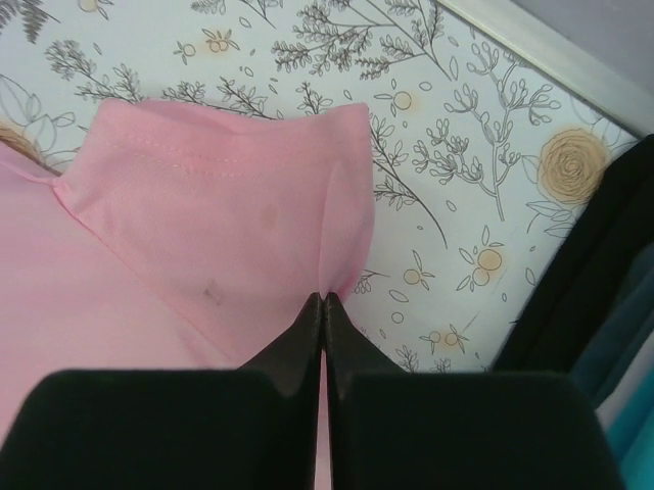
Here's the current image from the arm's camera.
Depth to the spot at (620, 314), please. 18.1 centimetres
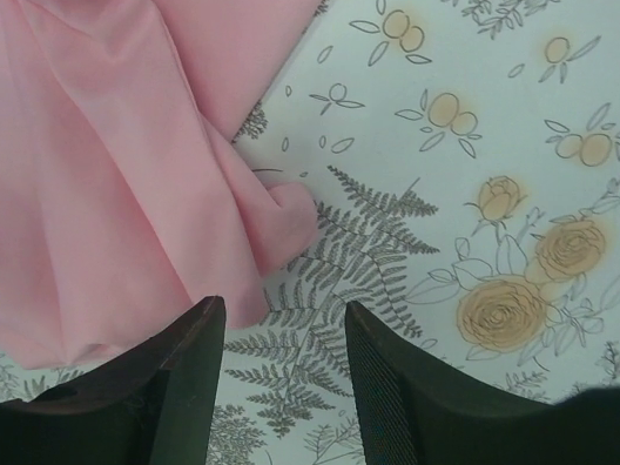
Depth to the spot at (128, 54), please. 17.0 centimetres
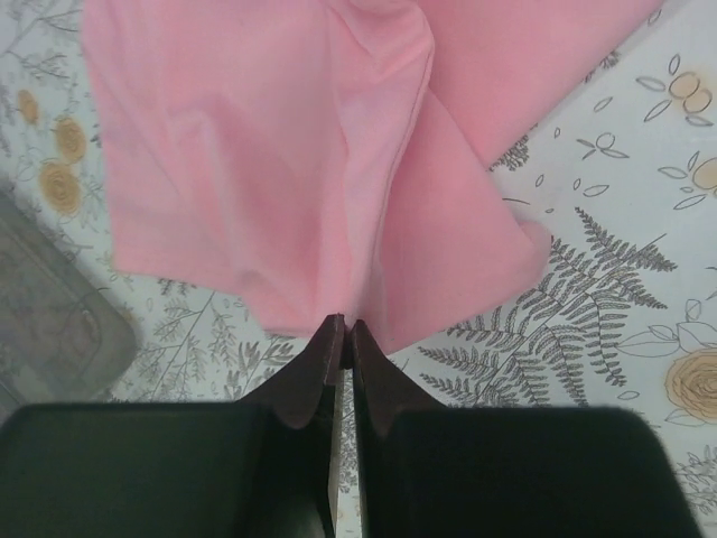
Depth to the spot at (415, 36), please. 18.7 centimetres
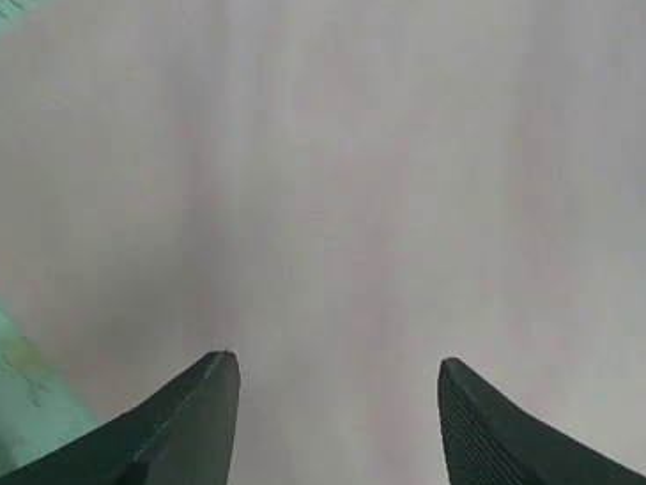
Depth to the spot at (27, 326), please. 27.2 centimetres
